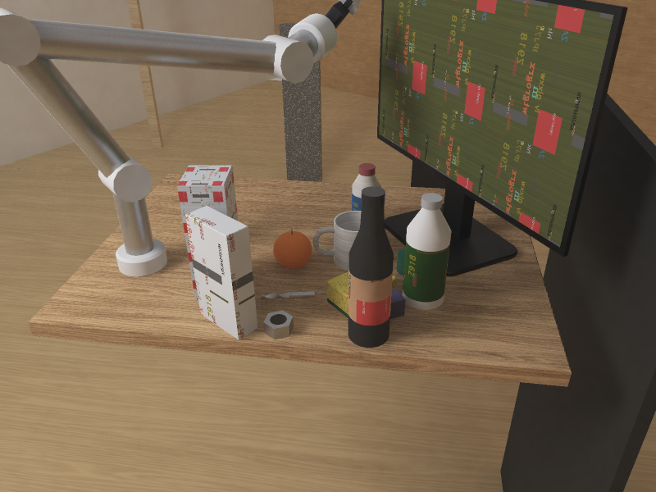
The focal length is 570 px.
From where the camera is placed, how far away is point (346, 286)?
0.876 meters

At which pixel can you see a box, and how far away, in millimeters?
[223, 271], 783 millimeters

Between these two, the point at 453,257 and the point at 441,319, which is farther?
the point at 453,257

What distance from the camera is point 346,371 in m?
2.078

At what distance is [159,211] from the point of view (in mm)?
1180

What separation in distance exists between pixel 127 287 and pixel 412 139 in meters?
0.582

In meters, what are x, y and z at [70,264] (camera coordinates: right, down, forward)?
(-1.216, 0.087, 2.714)

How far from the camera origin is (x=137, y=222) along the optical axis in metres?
0.940

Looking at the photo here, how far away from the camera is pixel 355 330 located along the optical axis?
81.0 centimetres

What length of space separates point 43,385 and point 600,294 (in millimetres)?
1862

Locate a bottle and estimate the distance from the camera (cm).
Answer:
(371, 274), 75.1 cm

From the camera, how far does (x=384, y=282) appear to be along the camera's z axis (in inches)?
30.09

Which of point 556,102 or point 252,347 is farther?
point 252,347

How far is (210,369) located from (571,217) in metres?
1.599

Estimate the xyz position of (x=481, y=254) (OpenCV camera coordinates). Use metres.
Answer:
(0.270, 0.015, 1.007)

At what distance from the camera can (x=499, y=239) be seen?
1.053 m

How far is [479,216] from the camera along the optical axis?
1.150 m

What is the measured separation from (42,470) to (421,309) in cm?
143.3

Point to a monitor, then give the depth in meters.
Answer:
[497, 111], 0.863 meters
